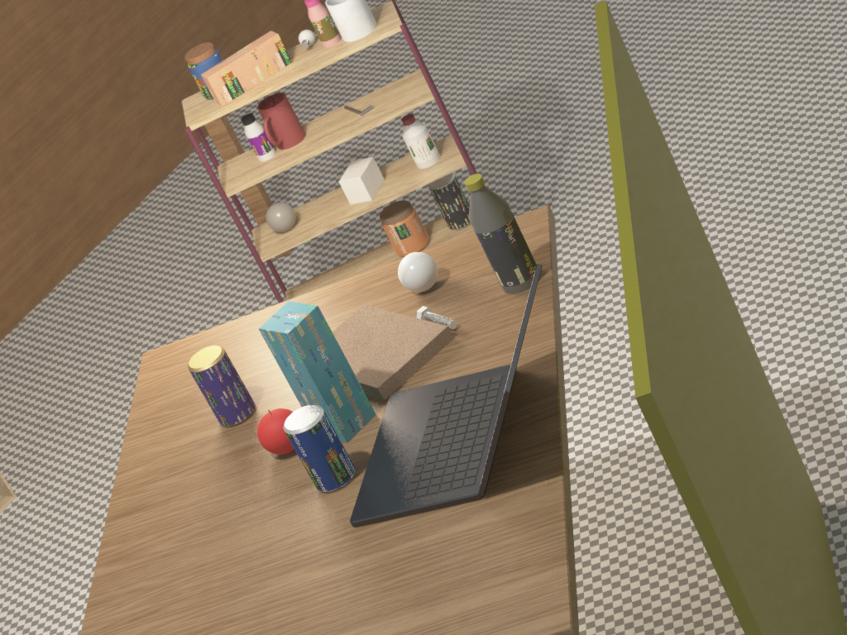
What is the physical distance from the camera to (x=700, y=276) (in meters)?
3.733

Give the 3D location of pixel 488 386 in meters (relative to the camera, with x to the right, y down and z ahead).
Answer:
(0.098, 0.104, 3.570)

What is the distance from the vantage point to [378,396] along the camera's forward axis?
12.121 feet

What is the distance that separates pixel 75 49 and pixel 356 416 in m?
3.137

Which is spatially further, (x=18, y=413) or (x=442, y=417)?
(x=18, y=413)

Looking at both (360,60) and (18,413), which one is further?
(360,60)

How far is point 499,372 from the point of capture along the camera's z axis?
359.3 cm

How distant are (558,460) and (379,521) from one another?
0.278 metres

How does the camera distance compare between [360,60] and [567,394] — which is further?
[360,60]

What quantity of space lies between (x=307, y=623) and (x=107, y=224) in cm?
347.8

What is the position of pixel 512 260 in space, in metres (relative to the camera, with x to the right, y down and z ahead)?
(0.142, -0.092, 3.757)

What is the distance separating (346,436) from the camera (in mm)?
3629

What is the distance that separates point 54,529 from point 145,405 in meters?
1.492

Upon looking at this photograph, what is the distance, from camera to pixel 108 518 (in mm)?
3744

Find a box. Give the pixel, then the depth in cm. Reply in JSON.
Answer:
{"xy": [388, 347], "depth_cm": 376.6}

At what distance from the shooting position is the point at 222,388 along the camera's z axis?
12.398 feet

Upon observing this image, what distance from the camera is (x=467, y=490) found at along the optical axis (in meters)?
3.367

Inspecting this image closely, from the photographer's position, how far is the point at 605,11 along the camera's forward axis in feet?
12.363
